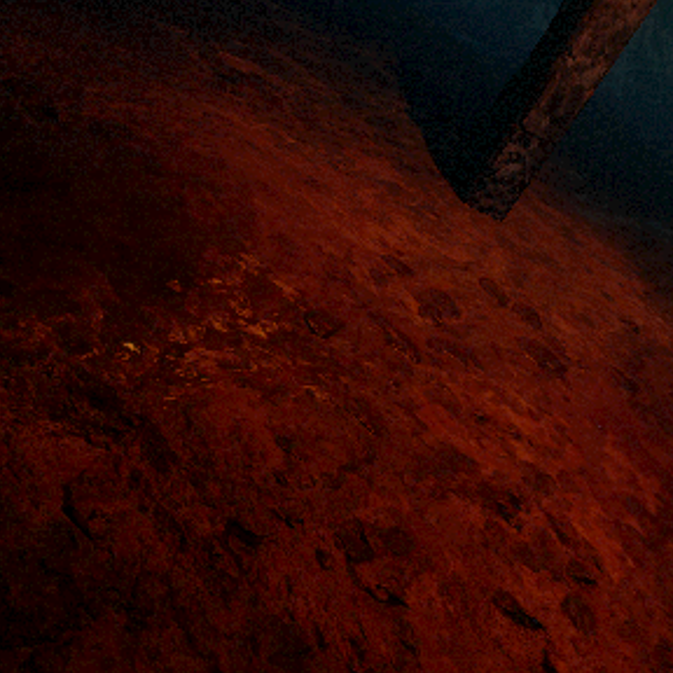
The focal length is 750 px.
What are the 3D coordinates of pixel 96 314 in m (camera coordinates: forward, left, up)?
(1.82, 0.61, 0.05)

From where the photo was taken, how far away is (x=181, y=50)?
4.00 m

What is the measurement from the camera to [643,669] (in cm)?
186

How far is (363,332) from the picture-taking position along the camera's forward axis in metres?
2.40

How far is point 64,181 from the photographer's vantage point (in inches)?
86.3

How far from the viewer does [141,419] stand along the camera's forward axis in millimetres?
1605

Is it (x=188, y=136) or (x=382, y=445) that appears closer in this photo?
(x=382, y=445)

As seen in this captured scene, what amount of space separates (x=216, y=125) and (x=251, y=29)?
2.22 meters

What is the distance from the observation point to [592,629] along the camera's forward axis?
1869 millimetres

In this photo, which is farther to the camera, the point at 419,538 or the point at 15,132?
the point at 15,132

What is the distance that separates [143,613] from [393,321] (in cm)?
152

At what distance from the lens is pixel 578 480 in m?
2.39

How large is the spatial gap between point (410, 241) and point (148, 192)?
1278 mm

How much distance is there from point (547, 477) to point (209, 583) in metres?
1.26

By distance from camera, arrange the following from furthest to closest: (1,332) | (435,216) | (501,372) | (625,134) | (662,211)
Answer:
(625,134), (662,211), (435,216), (501,372), (1,332)

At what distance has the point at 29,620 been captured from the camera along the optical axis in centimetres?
113

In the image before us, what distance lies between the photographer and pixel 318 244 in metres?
2.65

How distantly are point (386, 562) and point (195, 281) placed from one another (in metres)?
0.94

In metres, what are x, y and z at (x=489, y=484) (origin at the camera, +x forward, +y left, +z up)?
(2.11, -0.40, -0.41)

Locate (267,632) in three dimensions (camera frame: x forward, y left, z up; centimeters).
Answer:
(136, 13, -55)

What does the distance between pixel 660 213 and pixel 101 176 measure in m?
5.05

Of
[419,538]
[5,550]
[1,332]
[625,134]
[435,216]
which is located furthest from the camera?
[625,134]

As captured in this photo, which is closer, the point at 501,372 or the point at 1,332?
the point at 1,332
